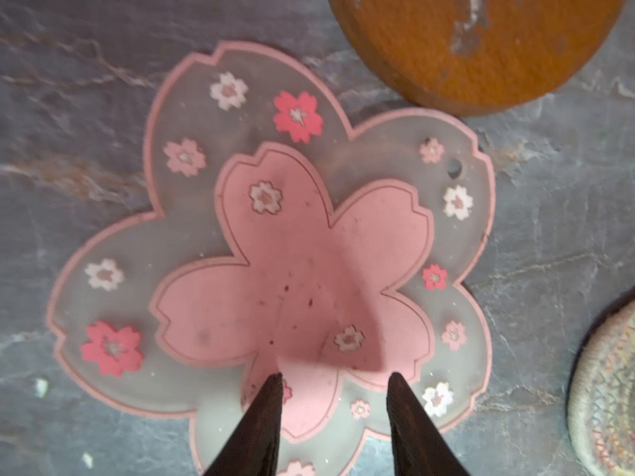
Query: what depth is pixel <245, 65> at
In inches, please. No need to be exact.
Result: Around 3 in.
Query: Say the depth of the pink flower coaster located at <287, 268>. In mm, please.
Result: About 94 mm.
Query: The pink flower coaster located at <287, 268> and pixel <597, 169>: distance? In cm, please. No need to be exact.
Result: Roughly 13 cm.
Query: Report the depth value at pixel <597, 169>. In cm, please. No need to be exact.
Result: I'd say 10 cm.
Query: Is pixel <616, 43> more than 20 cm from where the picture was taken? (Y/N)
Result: N
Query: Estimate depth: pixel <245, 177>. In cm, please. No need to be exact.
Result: Estimated at 9 cm.
